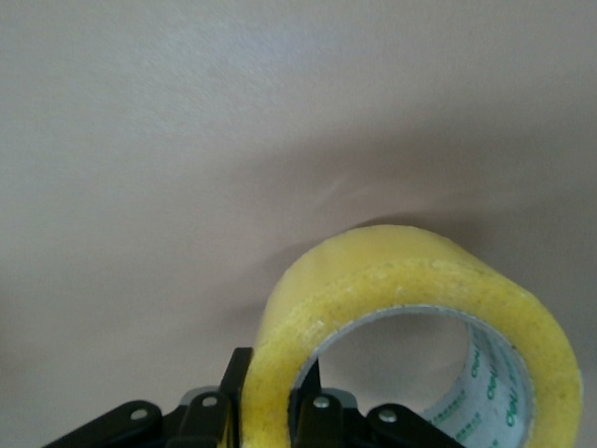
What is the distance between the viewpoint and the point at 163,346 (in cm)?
22.9

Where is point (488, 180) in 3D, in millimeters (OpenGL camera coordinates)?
(89, 20, -184)

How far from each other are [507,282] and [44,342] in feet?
0.837

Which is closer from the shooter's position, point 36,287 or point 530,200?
point 530,200

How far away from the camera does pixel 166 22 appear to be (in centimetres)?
18.0

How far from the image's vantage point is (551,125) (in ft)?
0.569

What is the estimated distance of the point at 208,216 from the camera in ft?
0.668

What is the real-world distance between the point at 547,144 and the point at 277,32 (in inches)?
5.21

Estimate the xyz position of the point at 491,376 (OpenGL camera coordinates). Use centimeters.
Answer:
(7.8, -6.2, -15.5)

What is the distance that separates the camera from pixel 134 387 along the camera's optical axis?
23.9cm

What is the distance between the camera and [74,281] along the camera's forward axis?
0.733 feet

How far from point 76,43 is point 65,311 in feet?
0.484

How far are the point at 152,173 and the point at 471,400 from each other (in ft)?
0.598

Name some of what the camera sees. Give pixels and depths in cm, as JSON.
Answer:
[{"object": "tape", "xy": [415, 331], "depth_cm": 20.5}]

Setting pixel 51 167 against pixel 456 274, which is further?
pixel 51 167

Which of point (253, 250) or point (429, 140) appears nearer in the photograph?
point (429, 140)

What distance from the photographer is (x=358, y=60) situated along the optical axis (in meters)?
0.175

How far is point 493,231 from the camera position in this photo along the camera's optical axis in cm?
19.0
